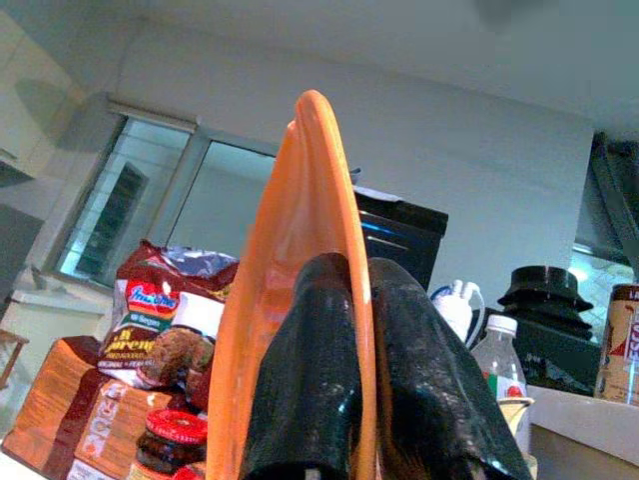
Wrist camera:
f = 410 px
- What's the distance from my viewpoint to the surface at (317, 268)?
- 7.6 cm
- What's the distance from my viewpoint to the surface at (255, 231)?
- 19.8 cm
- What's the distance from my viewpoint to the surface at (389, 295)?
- 6.9 cm
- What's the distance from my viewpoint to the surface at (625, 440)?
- 27.7 cm
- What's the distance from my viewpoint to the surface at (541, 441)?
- 39.7 cm
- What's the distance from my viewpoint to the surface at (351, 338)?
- 6.2 cm
